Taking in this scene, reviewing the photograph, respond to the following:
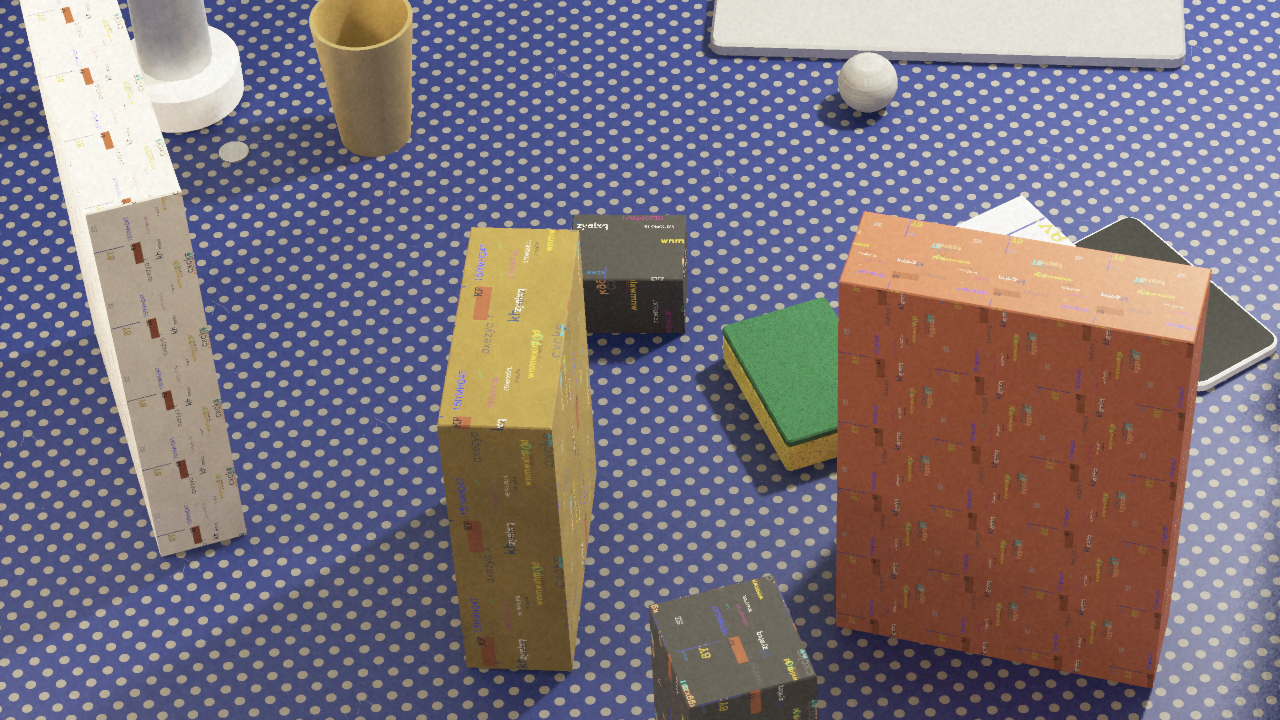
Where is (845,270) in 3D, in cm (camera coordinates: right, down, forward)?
(10.9, -4.8, 168.0)

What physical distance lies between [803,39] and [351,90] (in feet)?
1.08

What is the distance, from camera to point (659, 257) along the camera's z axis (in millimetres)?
2035

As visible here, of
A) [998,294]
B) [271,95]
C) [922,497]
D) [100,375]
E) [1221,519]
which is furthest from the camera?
[271,95]

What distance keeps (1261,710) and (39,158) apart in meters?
0.93

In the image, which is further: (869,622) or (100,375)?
(100,375)

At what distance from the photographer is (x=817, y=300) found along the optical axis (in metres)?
2.03

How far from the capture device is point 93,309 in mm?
1993

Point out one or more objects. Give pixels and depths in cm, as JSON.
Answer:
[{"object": "ball", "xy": [867, 82], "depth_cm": 217.1}, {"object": "box", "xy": [634, 272], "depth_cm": 202.6}]

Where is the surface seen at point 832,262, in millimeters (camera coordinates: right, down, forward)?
(128, -65, 2096)

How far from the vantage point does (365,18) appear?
2170 mm

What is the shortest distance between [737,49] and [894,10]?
0.386 ft

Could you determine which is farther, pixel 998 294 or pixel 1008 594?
pixel 1008 594

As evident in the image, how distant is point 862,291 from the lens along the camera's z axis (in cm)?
167.4

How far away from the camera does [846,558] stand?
6.004 ft

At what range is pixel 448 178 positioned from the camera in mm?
2170

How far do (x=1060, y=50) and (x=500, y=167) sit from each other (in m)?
0.40

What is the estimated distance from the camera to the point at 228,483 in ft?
6.27
